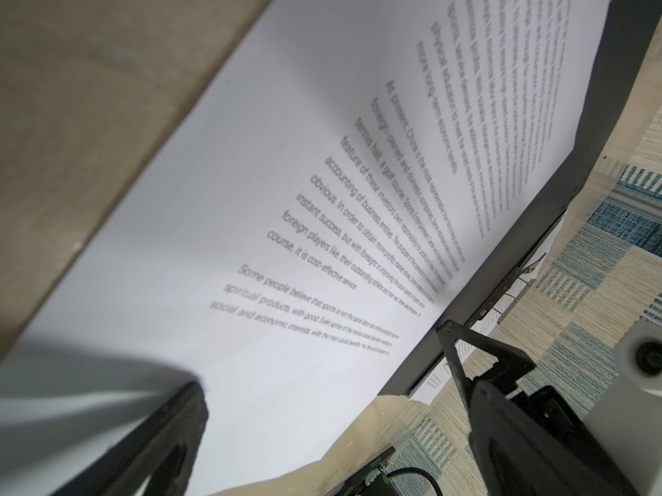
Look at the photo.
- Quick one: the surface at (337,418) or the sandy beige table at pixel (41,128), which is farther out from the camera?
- The surface at (337,418)
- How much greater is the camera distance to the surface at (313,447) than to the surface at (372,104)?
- 5.6in
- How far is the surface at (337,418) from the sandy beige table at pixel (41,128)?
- 8.7in
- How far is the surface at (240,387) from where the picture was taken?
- 4.1in
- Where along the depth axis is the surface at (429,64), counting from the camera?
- 2.9in
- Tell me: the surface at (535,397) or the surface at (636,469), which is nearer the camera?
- The surface at (636,469)
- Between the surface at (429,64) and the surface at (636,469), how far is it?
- 8.6in
